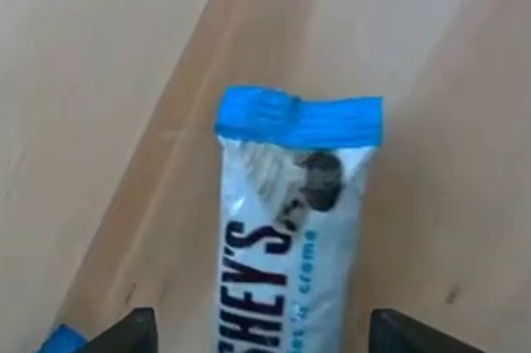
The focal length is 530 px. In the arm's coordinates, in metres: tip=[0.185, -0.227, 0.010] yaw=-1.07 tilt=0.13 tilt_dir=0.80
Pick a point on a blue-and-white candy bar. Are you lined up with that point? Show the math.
Blue-and-white candy bar: pixel (281, 291)
Going straight down, the gripper lands at: (265, 328)
Gap right in the picture ≈ 0.003 m
Gap up in the picture ≈ 0.008 m
Picture right, in the arm's axes = (cos(yaw), sin(yaw)) = (cos(-1.07), sin(-1.07)) = (0.480, -0.877)
Picture up, in the arm's axes = (-sin(yaw), cos(yaw)) = (0.877, 0.480)
Move = gap right · picture right + gap up · picture up = 0.003 · (0.480, -0.877) + 0.008 · (0.877, 0.480) = (0.008, 0.001) m
Target = tip + move = (0.185, -0.227) + (0.008, 0.001) = (0.193, -0.226) m
Distance to move = √(0.008² + 0.001²) = 0.008 m
Lined up (within 0.02 m)? 0.008 < 0.02, so yes
